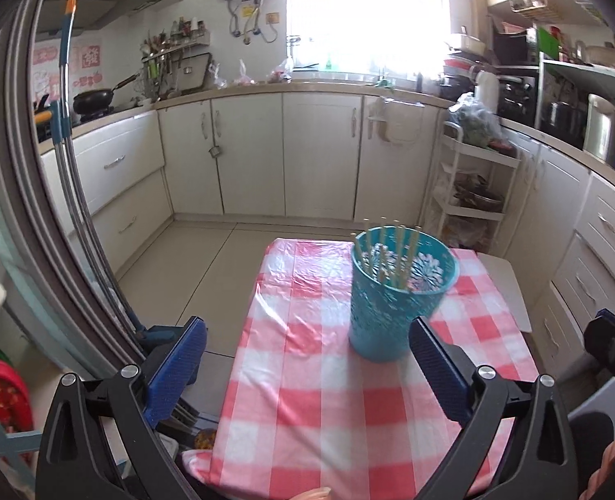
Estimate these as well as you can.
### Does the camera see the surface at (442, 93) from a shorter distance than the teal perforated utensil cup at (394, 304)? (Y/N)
N

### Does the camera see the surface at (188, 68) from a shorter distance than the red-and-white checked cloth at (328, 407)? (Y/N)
N

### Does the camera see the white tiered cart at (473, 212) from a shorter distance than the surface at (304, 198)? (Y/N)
Y

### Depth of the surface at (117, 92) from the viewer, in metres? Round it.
~1.13 m

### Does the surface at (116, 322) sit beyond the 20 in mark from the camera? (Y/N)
N

